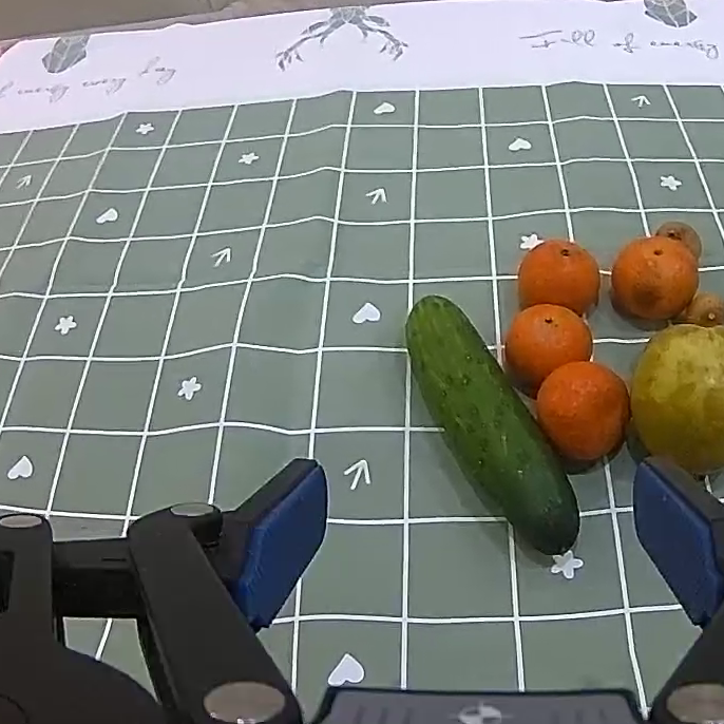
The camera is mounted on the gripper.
Which side of the image would the small brown fruit seen at [706, 303] move toward on its way to the cucumber, the left or the right? Answer: left
Does the cucumber have a width larger than 2 cm? Answer yes or no. Answer: yes
Image-space vertical direction needed to move the cucumber onto the small brown fruit seen at [706, 303]: up or down? Answer: up
